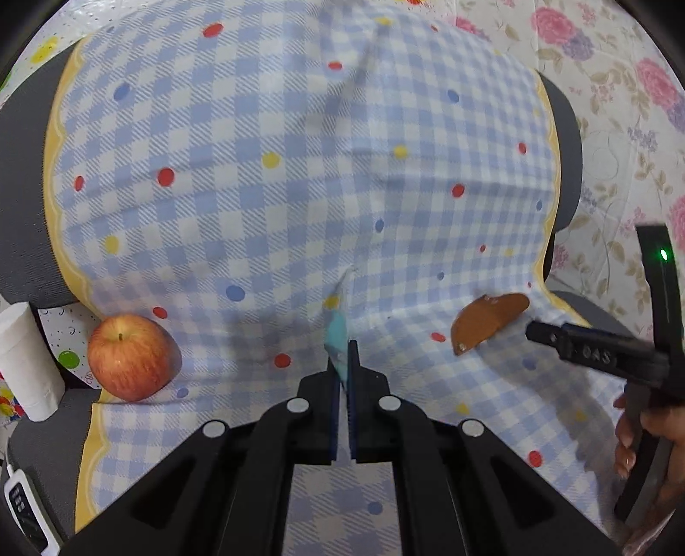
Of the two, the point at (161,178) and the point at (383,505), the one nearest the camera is the point at (383,505).
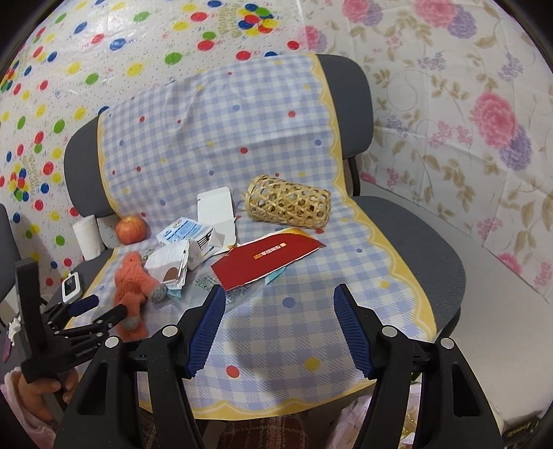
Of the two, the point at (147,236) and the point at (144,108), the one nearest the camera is the point at (144,108).
